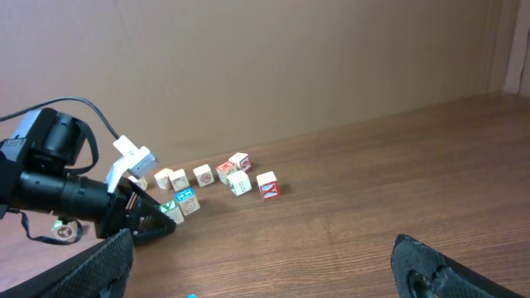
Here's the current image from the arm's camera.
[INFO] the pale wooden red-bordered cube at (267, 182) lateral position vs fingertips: right: 0.7 cm
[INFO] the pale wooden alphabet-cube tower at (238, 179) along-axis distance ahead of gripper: 32.8 cm
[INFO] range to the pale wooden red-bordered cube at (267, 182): 43.2 cm
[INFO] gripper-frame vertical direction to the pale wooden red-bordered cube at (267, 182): down
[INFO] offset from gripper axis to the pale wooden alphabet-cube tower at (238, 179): left: 4.4 cm, down: 17.0 cm
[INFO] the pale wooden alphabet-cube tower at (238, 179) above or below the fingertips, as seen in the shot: above
